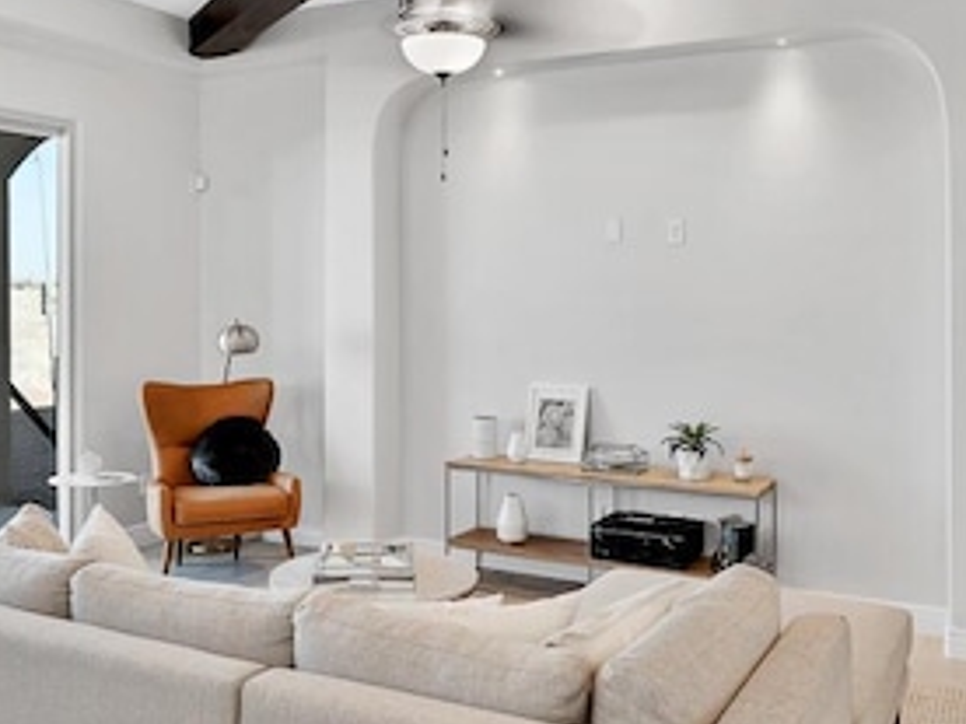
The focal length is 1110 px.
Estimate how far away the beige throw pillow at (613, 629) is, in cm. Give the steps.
Opposite edges: (550, 645), (695, 583)
True size ≈ 32.9 cm
Size in pixels = √((695 - 550)² + (645 - 583)²) = 158 px
Depth = focal length × true size / size in pixels = 1110 × 32.9 / 158 = 231.1 cm
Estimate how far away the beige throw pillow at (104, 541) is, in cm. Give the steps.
Opposite edges: (69, 546), (149, 566)
True size ≈ 21.4 cm
Size in pixels = √((149 - 69)² + (566 - 546)²) = 82 px
Depth = focal length × true size / size in pixels = 1110 × 21.4 / 82 = 289.7 cm
